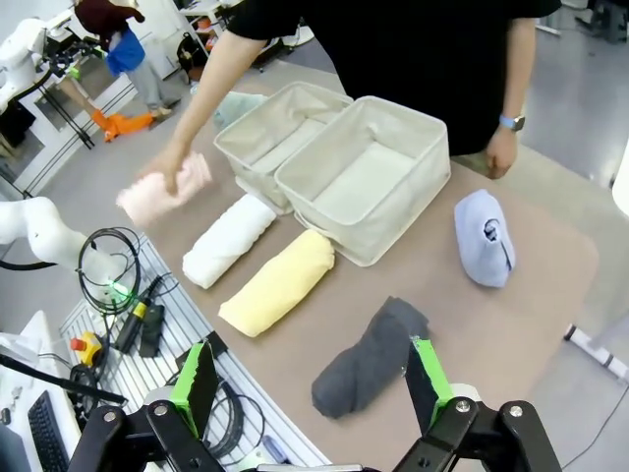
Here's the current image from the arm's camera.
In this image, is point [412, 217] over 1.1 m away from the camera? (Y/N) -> N
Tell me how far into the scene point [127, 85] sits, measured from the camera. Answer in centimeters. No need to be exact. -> 346 cm or so.
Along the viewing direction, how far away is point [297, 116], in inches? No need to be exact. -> Somewhere near 35 in.
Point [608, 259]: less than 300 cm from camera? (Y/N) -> Y
